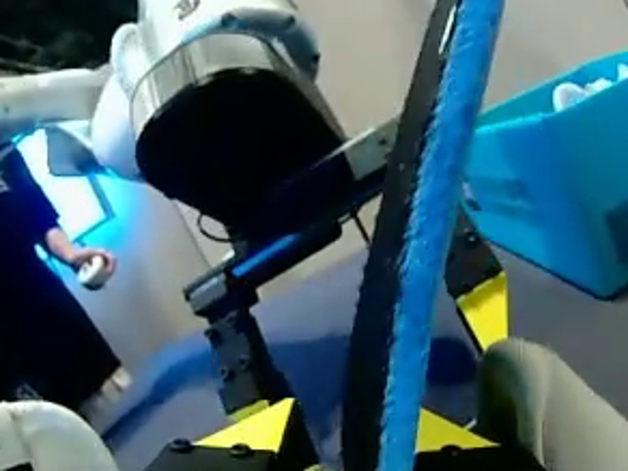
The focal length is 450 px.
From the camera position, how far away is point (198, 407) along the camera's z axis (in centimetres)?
50.3

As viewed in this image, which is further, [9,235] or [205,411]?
[9,235]

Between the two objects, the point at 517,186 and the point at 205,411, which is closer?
the point at 517,186

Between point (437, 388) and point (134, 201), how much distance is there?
1908 mm

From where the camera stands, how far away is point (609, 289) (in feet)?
0.91

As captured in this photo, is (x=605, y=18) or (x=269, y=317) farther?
(x=605, y=18)

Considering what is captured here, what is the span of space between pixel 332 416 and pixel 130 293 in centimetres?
181.8

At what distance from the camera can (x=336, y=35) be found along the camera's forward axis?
5.214 feet

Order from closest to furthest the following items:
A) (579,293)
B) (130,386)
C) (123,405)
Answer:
(579,293) → (123,405) → (130,386)

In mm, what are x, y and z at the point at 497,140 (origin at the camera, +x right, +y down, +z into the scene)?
(154, -81, 355)

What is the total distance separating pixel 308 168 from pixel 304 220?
2.3cm

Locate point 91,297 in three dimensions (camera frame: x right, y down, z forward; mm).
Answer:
(-1025, 282, 1891)

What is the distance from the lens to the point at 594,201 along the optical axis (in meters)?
0.27

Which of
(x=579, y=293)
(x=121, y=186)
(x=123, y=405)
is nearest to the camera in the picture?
(x=579, y=293)

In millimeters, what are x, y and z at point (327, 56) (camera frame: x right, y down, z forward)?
(45, -658, 1582)

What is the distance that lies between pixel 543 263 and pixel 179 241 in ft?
5.98

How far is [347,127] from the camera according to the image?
5.256ft

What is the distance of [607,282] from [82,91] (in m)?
0.72

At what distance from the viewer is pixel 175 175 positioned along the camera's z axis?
0.18 metres

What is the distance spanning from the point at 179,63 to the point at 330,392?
0.31 meters

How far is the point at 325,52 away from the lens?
158.1 centimetres

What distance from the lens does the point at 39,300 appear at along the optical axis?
2.602 ft

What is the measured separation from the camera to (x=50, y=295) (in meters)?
0.82
